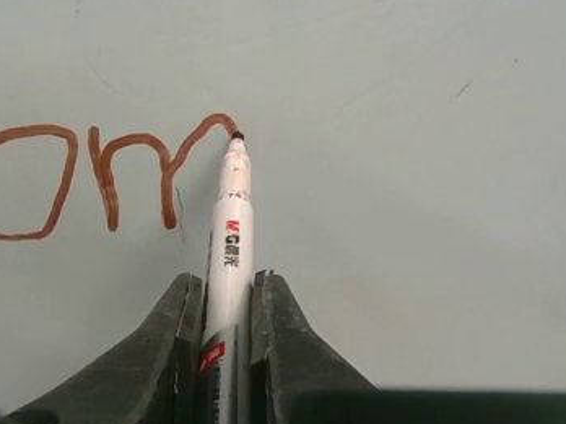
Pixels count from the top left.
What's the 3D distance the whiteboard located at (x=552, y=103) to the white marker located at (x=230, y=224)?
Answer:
11 cm
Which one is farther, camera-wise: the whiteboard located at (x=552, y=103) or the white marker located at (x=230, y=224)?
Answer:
the whiteboard
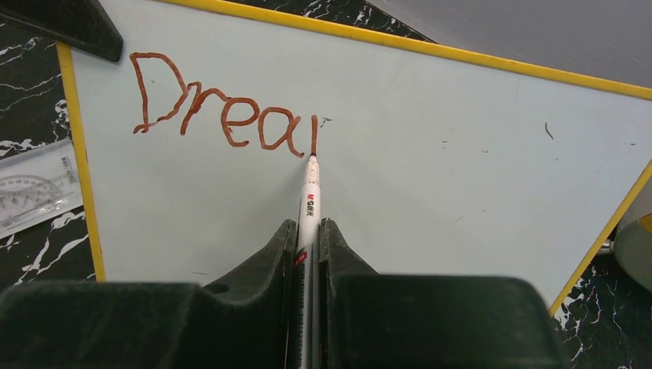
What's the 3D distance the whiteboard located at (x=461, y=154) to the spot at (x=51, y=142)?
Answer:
41 cm
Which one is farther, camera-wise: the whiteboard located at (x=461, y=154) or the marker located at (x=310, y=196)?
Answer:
the whiteboard
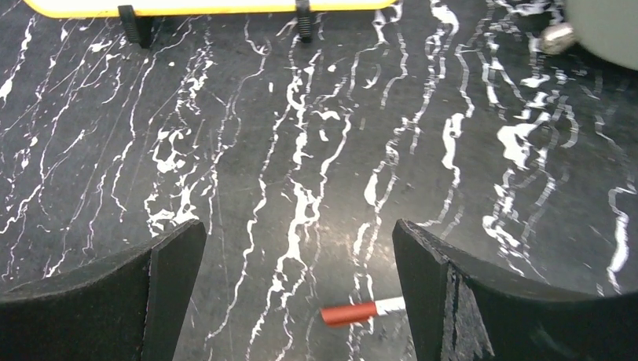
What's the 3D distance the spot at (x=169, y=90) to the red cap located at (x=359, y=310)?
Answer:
26 cm
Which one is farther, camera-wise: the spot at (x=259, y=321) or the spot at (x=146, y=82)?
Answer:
the spot at (x=146, y=82)
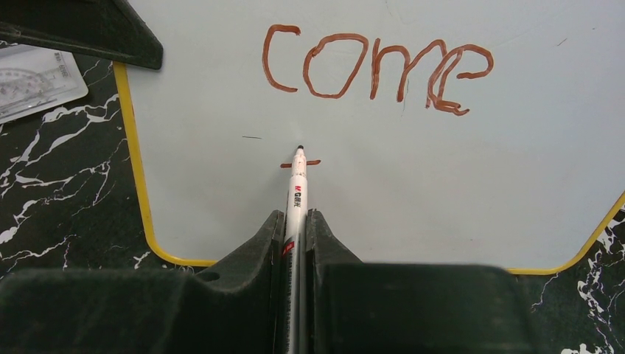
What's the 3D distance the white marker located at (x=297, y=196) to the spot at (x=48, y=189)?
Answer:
24 cm
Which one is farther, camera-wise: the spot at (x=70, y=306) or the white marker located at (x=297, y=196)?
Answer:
the white marker located at (x=297, y=196)
